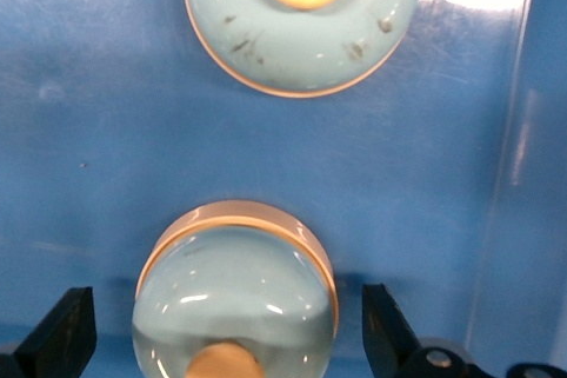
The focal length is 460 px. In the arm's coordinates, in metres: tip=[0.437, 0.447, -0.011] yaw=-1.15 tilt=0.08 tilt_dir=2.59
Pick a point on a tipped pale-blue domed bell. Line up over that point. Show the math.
Tipped pale-blue domed bell: at (232, 297)
Spot straight below the gripper: (228, 293)
Offset right in the picture: about 0.007 m
Offset up in the picture: about 0.023 m
Picture right, in the arm's axes = (cos(yaw), sin(yaw)) = (cos(-1.15), sin(-1.15)) = (0.408, -0.913)
Picture up, in the arm's axes = (-sin(yaw), cos(yaw)) = (0.913, 0.408)
Move = offset right * picture right + offset up * picture up = 0.007 * (0.408, -0.913) + 0.023 * (0.913, 0.408) = (0.024, 0.003) m
Target = tip + move = (0.437, 0.447) + (0.024, 0.003) = (0.461, 0.450) m
Distance to move = sqrt(0.024^2 + 0.003^2) = 0.024 m
Lined up before the move (within 0.02 m)? 0.024 >= 0.02, so no
